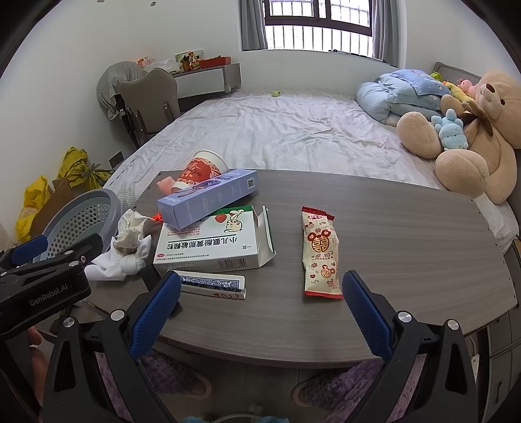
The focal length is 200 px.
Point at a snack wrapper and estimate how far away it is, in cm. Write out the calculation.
Position in the image: (321, 252)
Endpoints: (302, 254), (338, 251)
Apparent span = sqrt((338 - 302)^2 + (254 - 251)^2) = 36 px
Physical span: about 4.3 cm
Distance from the camera = focal length * physical span / apparent span = 200 * 4.3 / 36 = 23.9 cm
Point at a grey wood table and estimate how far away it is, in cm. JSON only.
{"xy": [407, 244], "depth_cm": 23.7}
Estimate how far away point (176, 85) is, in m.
0.95
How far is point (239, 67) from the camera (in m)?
1.35
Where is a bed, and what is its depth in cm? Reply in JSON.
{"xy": [293, 140], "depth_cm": 67.7}
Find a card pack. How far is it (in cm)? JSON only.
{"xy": [212, 283], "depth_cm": 20.7}
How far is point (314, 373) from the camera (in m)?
0.58
